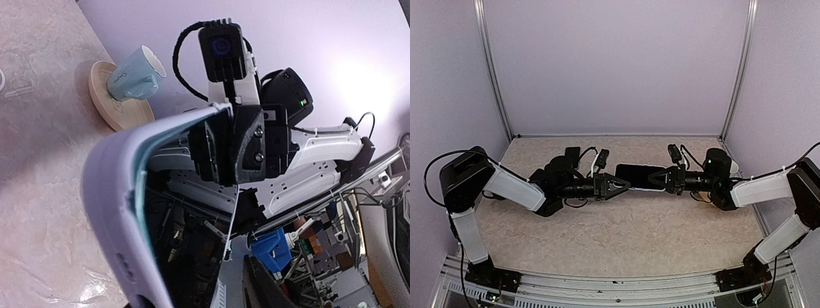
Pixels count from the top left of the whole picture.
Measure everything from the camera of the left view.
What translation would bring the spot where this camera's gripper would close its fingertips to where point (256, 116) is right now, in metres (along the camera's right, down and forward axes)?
(0.039, -0.080, 0.079)

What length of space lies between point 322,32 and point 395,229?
4789 mm

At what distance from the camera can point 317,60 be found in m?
0.565

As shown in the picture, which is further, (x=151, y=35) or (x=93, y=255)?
(x=151, y=35)

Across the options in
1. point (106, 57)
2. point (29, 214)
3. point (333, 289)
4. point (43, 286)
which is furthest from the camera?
point (333, 289)

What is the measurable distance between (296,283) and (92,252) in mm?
3727

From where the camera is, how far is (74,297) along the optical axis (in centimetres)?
17.1

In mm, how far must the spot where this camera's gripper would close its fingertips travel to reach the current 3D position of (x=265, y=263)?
793

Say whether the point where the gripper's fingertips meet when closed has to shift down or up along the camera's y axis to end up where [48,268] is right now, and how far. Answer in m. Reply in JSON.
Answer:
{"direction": "down", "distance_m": 0.060}

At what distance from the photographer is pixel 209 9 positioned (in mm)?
536

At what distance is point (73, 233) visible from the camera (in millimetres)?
216

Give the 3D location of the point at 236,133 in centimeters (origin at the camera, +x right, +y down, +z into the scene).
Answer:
(2.1, -1.4, 15.4)

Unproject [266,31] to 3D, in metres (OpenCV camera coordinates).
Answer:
(0.169, -0.339, 0.549)

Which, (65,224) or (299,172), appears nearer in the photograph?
(65,224)

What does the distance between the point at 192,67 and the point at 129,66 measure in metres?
0.244

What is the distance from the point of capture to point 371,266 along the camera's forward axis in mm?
3730

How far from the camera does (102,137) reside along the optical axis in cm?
35.8

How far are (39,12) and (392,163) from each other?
45.21 inches

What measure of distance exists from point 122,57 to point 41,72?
1.186ft

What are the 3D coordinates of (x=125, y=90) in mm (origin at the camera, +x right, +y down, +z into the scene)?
(-158, -126, 419)

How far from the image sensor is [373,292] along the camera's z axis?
7.555 ft

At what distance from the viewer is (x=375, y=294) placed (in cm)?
223.5

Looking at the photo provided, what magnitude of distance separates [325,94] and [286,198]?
35.5cm

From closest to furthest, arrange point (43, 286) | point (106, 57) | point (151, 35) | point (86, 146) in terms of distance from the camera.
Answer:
point (43, 286), point (86, 146), point (106, 57), point (151, 35)

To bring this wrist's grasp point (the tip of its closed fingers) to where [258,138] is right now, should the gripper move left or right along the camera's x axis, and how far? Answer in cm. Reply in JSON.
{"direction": "right", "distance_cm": 4.1}

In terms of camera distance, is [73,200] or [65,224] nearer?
[65,224]

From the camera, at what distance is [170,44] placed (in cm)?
58.2
